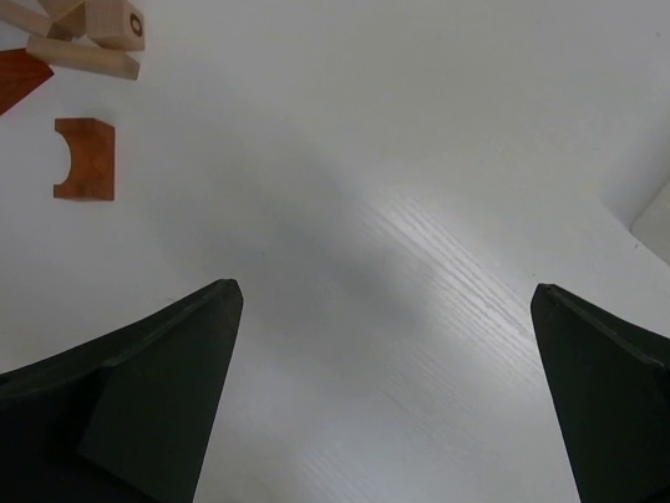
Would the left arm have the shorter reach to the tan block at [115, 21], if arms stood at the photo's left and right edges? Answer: Yes
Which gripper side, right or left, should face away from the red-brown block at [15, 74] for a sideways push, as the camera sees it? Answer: Right
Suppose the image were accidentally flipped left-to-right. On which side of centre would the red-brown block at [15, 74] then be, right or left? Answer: Right
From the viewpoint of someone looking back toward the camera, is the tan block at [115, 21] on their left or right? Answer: Right
